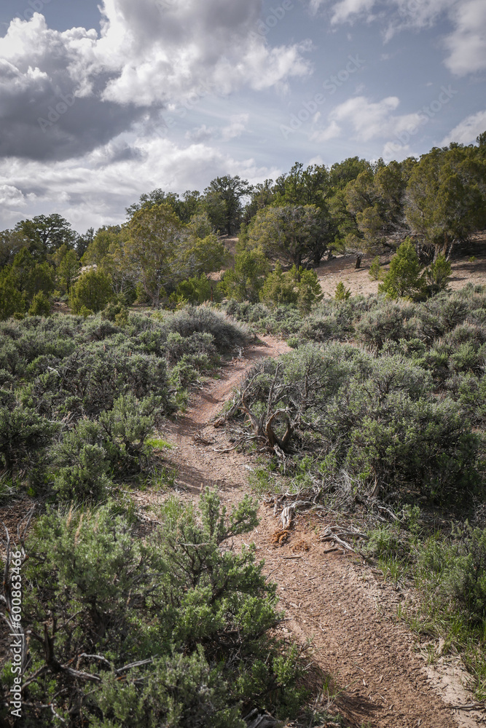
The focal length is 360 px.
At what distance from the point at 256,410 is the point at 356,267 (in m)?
32.2

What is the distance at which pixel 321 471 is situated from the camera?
15.5 ft

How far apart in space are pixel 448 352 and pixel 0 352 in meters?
10.6

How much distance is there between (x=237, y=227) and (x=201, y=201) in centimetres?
810

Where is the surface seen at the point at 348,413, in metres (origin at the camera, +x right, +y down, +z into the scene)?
(1.52, 0.71, 5.13)

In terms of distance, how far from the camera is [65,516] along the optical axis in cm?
306

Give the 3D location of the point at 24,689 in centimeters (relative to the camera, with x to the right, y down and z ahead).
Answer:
(-106, 159, 173)

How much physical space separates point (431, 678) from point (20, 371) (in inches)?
325

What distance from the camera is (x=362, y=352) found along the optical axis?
7.15 metres

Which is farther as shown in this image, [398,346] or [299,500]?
[398,346]

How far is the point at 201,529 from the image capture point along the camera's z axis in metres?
2.69

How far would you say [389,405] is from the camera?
4641 mm

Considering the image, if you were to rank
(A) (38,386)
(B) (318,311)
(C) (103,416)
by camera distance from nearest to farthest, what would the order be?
(C) (103,416)
(A) (38,386)
(B) (318,311)

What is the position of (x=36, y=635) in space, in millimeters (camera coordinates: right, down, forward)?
(-1079, 1416, 1858)

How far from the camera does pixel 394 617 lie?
302 cm

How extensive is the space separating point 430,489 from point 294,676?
9.60ft

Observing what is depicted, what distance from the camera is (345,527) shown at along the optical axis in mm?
4117

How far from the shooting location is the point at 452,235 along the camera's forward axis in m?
24.8

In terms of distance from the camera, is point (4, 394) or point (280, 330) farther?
point (280, 330)

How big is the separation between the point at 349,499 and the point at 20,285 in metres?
31.4

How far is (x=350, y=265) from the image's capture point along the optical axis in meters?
37.0

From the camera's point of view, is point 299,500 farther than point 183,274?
No

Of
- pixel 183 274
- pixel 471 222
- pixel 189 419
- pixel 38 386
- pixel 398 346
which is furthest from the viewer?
pixel 183 274
